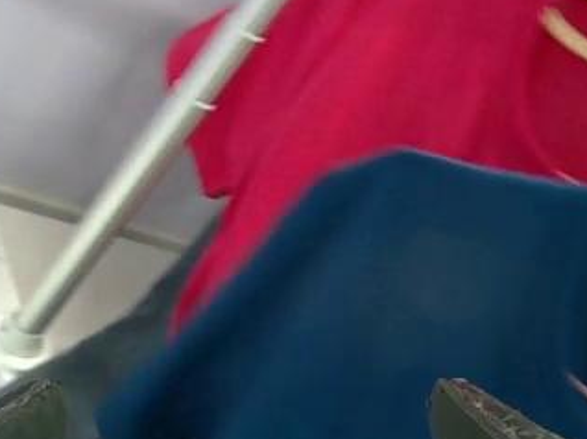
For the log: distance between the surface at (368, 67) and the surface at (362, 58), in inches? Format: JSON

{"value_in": 0.3}

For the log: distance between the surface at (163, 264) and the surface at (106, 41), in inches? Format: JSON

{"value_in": 8.6}

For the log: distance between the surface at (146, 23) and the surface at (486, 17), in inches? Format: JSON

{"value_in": 11.7}

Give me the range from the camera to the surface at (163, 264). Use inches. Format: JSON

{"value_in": 28.6}

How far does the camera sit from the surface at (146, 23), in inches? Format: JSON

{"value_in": 25.3}

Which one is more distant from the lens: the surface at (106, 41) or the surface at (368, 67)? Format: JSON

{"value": "surface at (106, 41)"}

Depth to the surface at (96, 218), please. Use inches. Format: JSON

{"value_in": 17.6}

